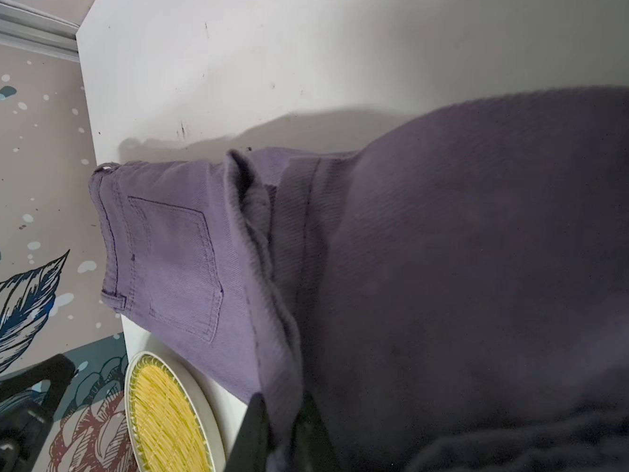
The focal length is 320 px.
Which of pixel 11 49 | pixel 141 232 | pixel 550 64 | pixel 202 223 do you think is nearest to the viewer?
pixel 550 64

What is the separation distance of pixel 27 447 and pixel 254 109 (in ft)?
0.754

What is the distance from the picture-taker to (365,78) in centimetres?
19.4

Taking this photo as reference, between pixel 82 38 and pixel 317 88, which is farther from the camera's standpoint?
pixel 82 38

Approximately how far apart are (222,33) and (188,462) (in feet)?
1.351

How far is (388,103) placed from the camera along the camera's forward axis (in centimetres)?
18.8

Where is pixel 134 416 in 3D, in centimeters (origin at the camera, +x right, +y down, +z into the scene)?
(-23.6, 21.9, 39.4)

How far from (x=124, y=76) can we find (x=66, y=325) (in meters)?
0.355

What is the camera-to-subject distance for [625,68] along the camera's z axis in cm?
13.5

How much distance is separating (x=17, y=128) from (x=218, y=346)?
44.9 centimetres

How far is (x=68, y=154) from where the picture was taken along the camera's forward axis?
468 mm

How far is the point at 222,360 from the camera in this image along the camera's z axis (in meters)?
0.279

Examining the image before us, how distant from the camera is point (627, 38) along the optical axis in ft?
0.440

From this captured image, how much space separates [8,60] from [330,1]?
1.706ft

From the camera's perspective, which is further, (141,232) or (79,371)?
(79,371)

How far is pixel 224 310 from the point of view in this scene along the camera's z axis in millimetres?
259

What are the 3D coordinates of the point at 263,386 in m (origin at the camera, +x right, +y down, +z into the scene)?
(-0.015, 0.039, 0.088)

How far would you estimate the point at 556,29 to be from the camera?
14.5cm

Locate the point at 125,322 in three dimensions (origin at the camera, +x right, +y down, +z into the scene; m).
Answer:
(-0.280, 0.119, 0.441)

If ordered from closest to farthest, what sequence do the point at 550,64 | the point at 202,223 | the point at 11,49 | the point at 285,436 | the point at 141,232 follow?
the point at 285,436
the point at 550,64
the point at 202,223
the point at 141,232
the point at 11,49

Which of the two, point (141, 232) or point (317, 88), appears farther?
point (141, 232)

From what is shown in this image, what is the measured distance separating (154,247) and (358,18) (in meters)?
0.259

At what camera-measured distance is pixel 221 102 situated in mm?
268
